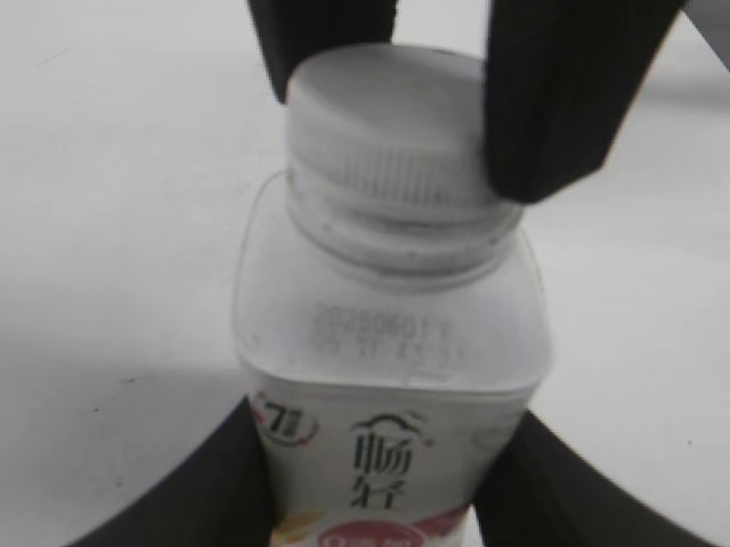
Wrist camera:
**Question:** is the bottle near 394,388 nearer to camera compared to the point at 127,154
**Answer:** Yes.

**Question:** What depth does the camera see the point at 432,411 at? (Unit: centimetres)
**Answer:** Around 7.7 centimetres.

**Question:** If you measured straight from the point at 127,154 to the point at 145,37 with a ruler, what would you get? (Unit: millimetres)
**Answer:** Around 138 millimetres.

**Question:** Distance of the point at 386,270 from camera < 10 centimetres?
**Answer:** Yes.

